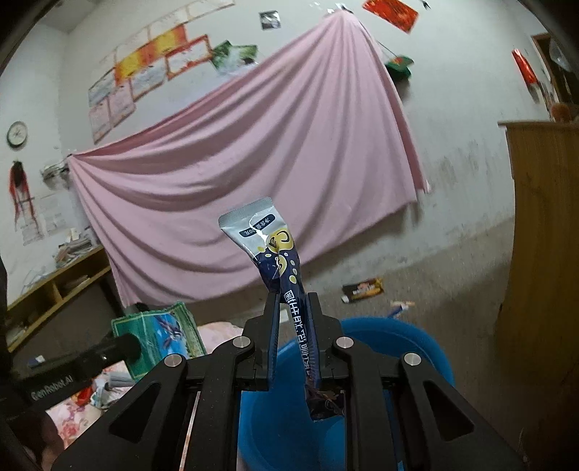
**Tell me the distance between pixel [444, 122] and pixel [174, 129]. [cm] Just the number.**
143.6

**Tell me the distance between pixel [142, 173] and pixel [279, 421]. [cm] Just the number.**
118.6

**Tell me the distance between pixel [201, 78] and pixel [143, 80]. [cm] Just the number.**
40.1

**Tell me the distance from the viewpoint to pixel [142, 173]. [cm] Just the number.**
94.1

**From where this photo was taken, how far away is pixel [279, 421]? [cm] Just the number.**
25.9

